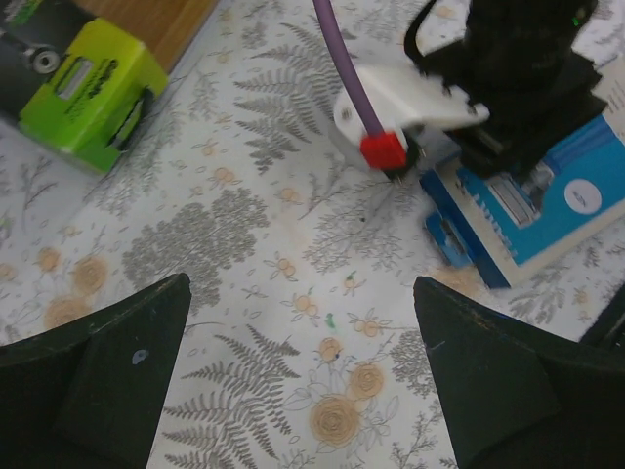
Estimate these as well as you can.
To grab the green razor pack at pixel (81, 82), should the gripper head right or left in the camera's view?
left
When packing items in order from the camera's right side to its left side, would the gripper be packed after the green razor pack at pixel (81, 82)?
no
